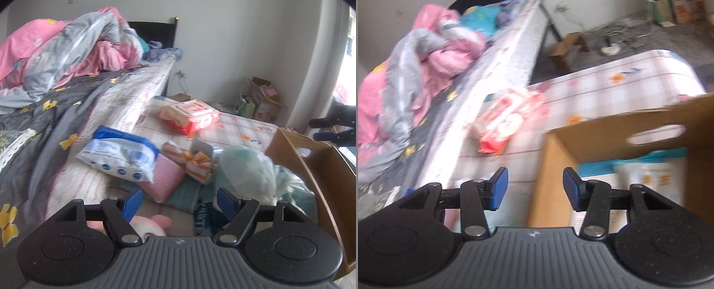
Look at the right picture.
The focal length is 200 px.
Query: Depth order question: does the cardboard box seen at [626, 122] come after the spot at [618, 198] going away from the camera? Return a boolean.
Result: True
Query: So how far is the spot at [584, 159] from the spot at [456, 285]? Report lengths in cm. Just the number.
Result: 26.9
Query: Is the spot at [514, 237] at a shallower depth than the spot at [529, 77]? Return a boolean.
Result: True
Query: How far is the spot at [579, 39] from me, looking through this camera? Report lengths in cm. Just the number.
Result: 129.1
Query: Can you measure the spot at [514, 237] to the cardboard box seen at [626, 122]? Report lengths in cm. Just the number.
Result: 20.5
Query: Is the spot at [456, 285] nearer to the point the photo was taken from than the spot at [650, 54]? Return a boolean.
Result: True
